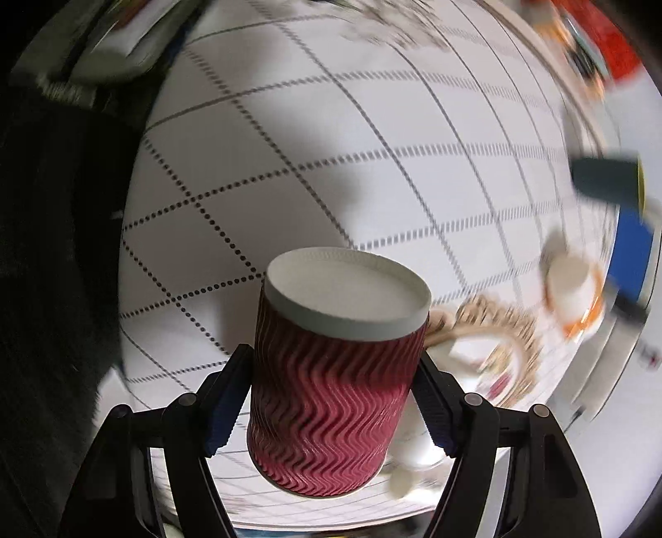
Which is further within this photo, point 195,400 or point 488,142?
point 488,142

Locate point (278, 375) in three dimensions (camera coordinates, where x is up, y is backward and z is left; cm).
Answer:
(-3.5, -8.8, 1.8)

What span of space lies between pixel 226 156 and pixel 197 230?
4.6 centimetres

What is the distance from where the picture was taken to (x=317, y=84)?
0.374 feet

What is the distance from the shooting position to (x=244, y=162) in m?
0.124

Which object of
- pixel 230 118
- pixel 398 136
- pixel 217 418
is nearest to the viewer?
pixel 217 418

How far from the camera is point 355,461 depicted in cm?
9.4

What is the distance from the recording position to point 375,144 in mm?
133

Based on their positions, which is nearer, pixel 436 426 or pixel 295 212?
pixel 436 426

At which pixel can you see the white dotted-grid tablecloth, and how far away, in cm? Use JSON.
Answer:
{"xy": [289, 165], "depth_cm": 12.9}

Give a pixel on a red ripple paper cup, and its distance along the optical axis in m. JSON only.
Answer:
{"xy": [331, 397], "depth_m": 0.084}

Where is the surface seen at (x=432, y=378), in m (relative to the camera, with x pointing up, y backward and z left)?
(-0.038, -0.089, -0.041)

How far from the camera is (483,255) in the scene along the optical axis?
0.173 m

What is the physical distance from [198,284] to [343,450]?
12.2cm

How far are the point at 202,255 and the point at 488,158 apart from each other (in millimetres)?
208

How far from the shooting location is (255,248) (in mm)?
142

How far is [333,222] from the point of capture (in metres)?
0.145

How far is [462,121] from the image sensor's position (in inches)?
5.29

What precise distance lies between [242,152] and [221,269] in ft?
0.225
